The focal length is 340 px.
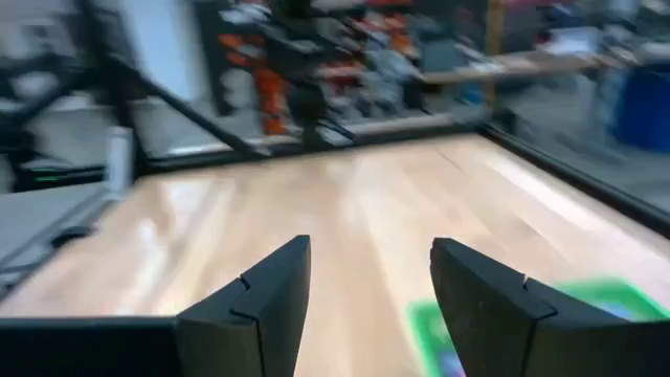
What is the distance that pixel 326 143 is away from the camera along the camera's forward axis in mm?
722

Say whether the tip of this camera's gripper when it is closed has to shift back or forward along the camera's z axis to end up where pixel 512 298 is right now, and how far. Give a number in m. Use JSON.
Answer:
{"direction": "back", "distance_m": 0.044}

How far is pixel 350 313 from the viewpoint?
1.016 feet

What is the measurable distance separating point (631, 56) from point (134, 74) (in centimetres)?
292.2

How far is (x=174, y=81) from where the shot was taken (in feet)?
14.737

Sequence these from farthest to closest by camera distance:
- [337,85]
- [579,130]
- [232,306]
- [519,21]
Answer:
1. [579,130]
2. [519,21]
3. [337,85]
4. [232,306]

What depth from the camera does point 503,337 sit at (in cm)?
6.8

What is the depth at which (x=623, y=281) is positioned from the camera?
309mm

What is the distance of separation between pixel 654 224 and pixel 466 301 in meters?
0.429

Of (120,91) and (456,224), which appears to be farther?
(120,91)

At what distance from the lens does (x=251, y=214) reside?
0.508 metres

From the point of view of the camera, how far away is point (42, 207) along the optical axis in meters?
0.608

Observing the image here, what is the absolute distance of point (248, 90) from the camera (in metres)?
2.719

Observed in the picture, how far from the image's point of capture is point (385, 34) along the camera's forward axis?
2.113m

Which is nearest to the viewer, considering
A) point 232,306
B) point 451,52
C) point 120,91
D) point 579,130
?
point 232,306

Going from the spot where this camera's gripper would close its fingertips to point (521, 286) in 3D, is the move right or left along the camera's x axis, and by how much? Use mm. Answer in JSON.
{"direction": "right", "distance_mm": 28}

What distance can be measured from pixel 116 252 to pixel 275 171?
0.300 meters

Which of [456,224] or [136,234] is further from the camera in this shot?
[136,234]

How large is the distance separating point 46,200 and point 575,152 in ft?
10.757

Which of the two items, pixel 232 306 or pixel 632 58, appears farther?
pixel 632 58

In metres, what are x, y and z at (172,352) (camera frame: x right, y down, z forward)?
(-0.017, 0.017, 0.036)

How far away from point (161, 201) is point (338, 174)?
1.015ft

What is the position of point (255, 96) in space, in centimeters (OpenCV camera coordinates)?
(-63.4, -75.2, 267.1)

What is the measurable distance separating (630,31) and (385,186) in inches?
125.64

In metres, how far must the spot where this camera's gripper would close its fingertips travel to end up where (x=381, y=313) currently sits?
0.217

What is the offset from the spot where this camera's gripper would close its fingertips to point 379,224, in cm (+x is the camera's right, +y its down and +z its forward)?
(4.5, 2.3, 33.4)

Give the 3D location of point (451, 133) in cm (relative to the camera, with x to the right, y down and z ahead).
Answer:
(25.1, -12.9, 74.0)
